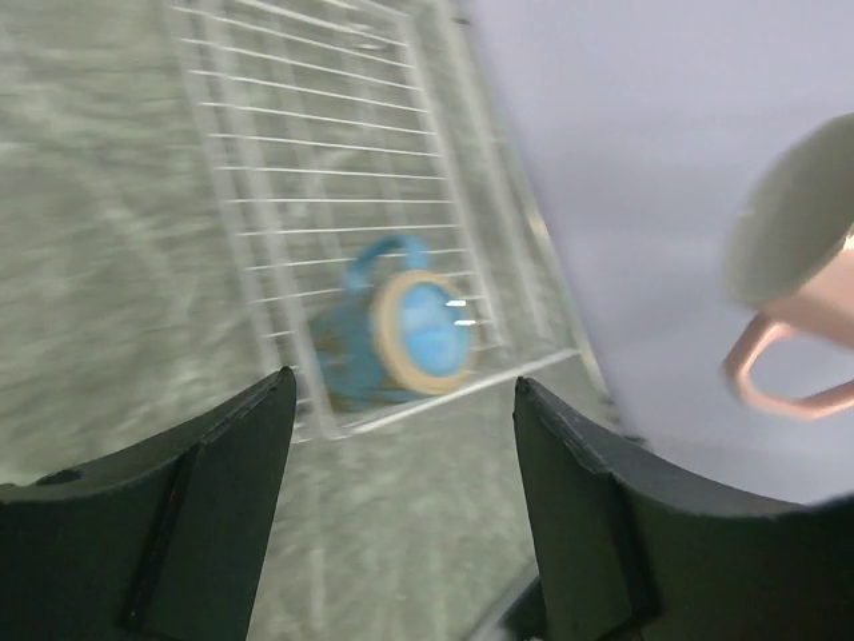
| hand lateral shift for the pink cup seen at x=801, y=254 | 149 mm right |
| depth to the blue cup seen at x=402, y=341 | 319 mm |
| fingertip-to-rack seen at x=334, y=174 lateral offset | 90 mm left |
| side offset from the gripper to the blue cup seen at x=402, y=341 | 9 mm left |
